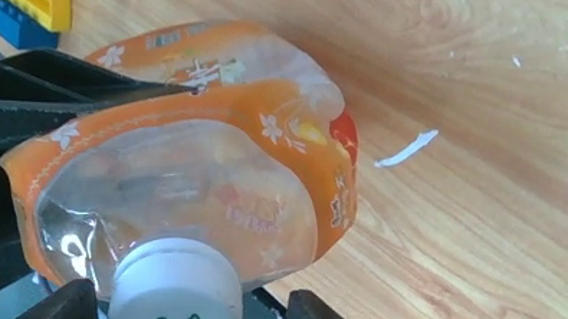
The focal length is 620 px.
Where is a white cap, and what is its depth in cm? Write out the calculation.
Position in the image: (176, 302)
Endpoints: (108, 313), (240, 313)
Size in the image = 240 - 108 = 132 px
Real size ≈ 2.8 cm
Distance from the camera = focal length · real size / size in the image = 620 · 2.8 / 132 = 13.2 cm
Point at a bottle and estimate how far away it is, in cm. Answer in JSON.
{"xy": [183, 193], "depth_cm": 16.0}
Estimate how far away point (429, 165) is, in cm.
25.1
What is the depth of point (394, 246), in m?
0.271
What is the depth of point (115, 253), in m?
0.156
